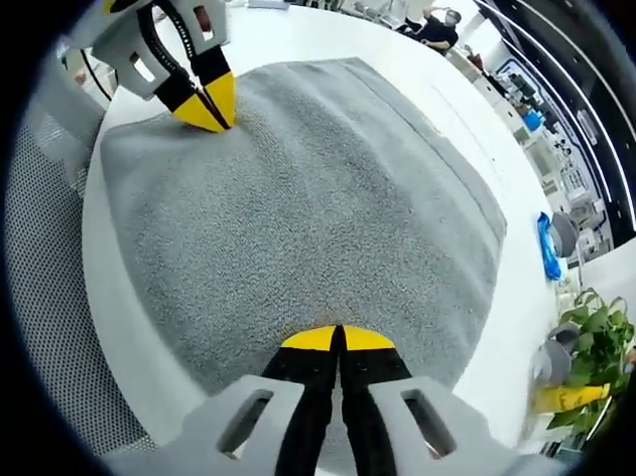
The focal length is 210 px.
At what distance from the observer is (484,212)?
0.686 ft

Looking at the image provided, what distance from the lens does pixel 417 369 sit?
11.7 cm

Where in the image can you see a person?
[435,22]

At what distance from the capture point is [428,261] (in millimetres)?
150

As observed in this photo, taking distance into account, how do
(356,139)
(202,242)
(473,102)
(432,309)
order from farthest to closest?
(473,102), (356,139), (432,309), (202,242)

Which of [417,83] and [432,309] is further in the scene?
[417,83]

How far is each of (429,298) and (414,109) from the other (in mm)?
251

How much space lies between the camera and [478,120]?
35.9 cm

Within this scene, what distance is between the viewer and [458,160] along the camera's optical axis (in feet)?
0.739

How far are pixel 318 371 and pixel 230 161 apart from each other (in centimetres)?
13.5

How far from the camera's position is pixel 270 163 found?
0.459 ft

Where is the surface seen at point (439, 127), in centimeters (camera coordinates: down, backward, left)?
(-16.5, -24.8, -17.9)

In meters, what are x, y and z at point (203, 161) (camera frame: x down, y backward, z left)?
(-0.053, -0.127, 0.081)

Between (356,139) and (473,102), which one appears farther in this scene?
(473,102)

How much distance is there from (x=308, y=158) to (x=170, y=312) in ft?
0.453

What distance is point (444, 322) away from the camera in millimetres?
135

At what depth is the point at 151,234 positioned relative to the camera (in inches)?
4.09

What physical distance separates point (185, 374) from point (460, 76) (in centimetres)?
109.0

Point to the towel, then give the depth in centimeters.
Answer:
(321,208), 13.9 centimeters
